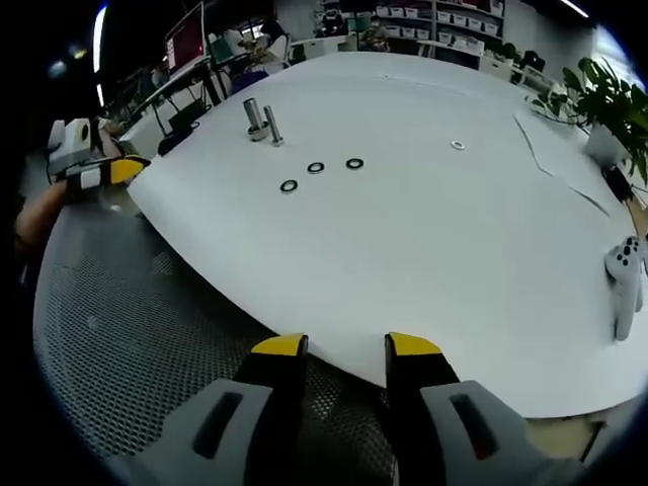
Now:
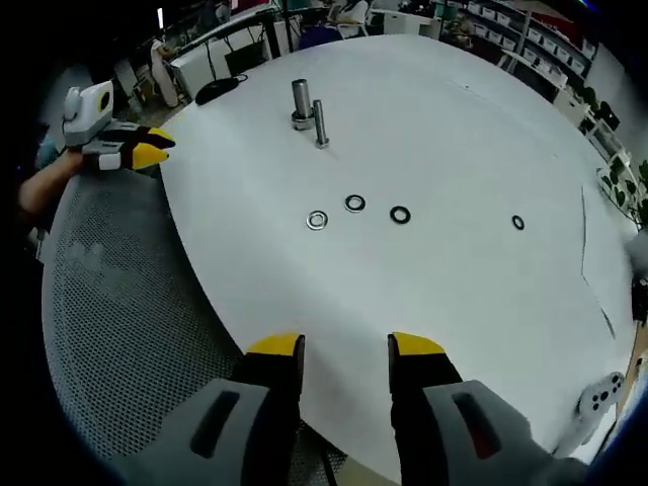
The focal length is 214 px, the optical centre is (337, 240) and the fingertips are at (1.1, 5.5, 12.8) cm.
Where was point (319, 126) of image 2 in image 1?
[273, 126]
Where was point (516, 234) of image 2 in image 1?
[460, 154]
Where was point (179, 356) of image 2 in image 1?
[178, 350]
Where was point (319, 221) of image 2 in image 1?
[290, 187]
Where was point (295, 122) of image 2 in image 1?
[252, 134]
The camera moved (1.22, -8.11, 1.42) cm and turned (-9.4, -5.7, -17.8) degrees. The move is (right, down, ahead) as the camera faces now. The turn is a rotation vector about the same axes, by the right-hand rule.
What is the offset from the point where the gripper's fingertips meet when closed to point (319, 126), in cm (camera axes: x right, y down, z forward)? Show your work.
In image 1: (273, 126)
Lens distortion: too large to triangulate
Depth by eye ≈ 20.7 cm
Right of the camera ≈ -1.9 cm
Down from the camera ≈ -12.4 cm
From the fingertips = (right, down, depth) - fingertips = (-1.9, -12.4, 20.7) - (1.1, 5.5, 12.8) = (-3.0, -17.9, 7.9) cm
Between the fingers? no
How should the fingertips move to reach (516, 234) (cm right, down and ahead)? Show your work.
In image 1: (460, 154)
Lens distortion: too large to triangulate
Depth by eye ≈ 17.5 cm
Right of the camera ≈ 20.0 cm
Down from the camera ≈ -0.7 cm
From the fingertips = (right, down, depth) - fingertips = (20.0, -0.7, 17.5) - (1.1, 5.5, 12.8) = (18.9, -6.2, 4.7) cm
Between the fingers? no
